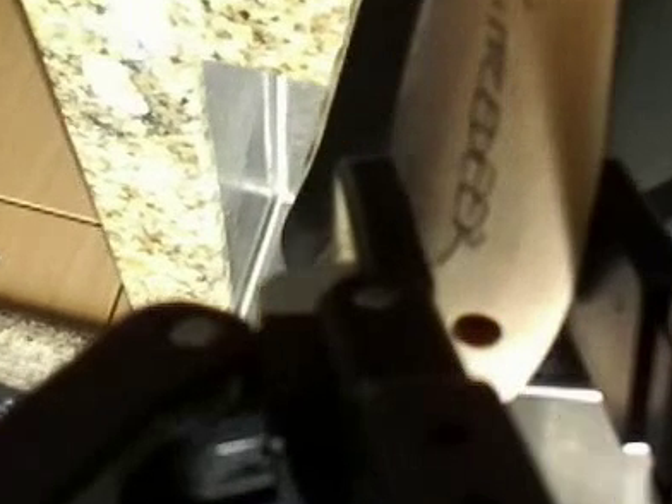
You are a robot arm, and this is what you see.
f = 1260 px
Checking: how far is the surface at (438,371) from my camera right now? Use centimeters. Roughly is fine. around 12 cm
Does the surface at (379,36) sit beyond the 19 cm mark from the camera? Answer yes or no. yes
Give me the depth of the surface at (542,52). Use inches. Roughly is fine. around 6 in
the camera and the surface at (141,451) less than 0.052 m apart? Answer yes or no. no
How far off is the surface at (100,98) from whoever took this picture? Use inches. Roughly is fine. around 29 in
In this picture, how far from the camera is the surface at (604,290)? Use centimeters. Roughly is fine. around 16 cm
